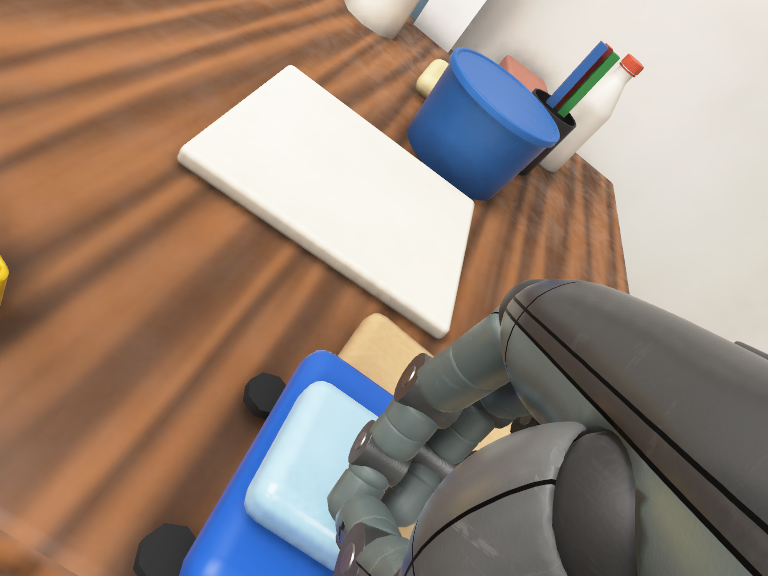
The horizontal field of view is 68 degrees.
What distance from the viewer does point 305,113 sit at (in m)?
0.564

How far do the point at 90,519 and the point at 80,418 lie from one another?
5.1 centimetres

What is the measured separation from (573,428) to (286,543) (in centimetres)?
18.6

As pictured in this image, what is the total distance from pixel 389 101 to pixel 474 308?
33.8cm

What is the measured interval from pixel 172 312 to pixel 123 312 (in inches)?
1.14

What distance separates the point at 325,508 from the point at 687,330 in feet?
0.594

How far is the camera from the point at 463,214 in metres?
0.623

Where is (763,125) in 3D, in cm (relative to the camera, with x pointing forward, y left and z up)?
(105.2, -70.4, 30.1)

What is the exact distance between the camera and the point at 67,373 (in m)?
0.294

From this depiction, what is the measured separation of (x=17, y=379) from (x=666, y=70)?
112.9cm

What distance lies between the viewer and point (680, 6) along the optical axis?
985mm

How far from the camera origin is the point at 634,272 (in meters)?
1.280

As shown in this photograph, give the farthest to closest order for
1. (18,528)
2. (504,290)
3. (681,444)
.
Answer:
(504,290)
(18,528)
(681,444)

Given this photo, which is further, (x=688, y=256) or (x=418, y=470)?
(x=688, y=256)

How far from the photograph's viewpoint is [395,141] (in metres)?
0.682

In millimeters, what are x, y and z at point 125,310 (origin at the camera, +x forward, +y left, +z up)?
(336, 153, -13)

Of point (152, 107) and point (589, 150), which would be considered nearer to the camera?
point (152, 107)

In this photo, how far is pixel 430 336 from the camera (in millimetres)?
486

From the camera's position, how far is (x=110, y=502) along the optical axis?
26.8 cm

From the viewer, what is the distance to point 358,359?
0.379 metres

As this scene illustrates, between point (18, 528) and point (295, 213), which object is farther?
point (295, 213)

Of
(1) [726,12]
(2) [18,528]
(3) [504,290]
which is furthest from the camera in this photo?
(1) [726,12]

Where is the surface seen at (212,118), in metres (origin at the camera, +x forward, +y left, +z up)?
(0.502, 0.152, 0.150)
